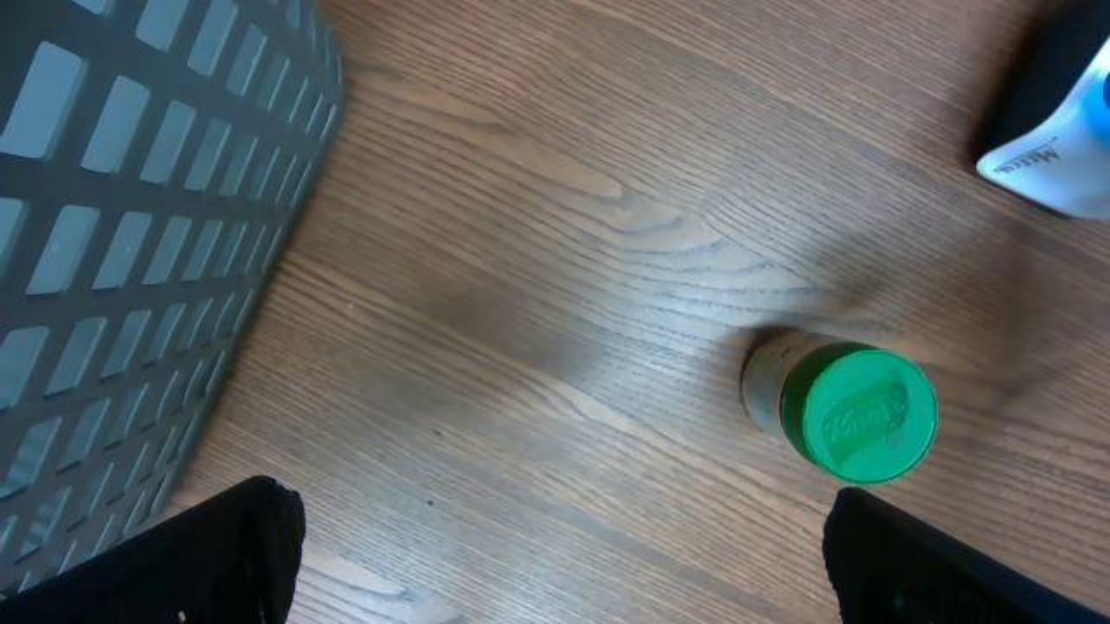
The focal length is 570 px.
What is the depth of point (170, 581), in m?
0.068
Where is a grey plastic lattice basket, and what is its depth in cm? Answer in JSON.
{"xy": [170, 96], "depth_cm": 16.6}
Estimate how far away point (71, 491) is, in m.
0.210
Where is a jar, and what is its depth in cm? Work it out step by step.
Pixel: (838, 396)
Edge pixels: (819, 467), (857, 343)
Apparent span = √((857 - 819)² + (467 - 343)²) = 130 px
Physical span ≈ 6.1 cm
Distance = focal length · physical span / apparent span = 570 · 6.1 / 130 = 26.7 cm
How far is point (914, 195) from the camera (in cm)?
34.1
